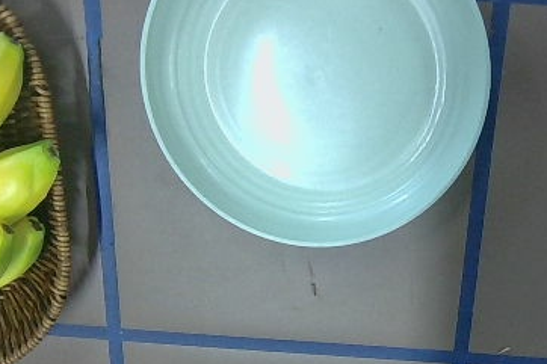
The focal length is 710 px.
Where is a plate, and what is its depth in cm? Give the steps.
Pixel: (318, 56)
Opposite edges: (141, 67), (488, 67)
Apparent size = 488 - 141 = 347 px
Physical size ≈ 19.5 cm
Distance from the camera = focal length × physical size / apparent size = 710 × 19.5 / 347 = 39.9 cm
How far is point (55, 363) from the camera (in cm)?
49.5
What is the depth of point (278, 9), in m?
0.40
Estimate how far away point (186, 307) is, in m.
0.48
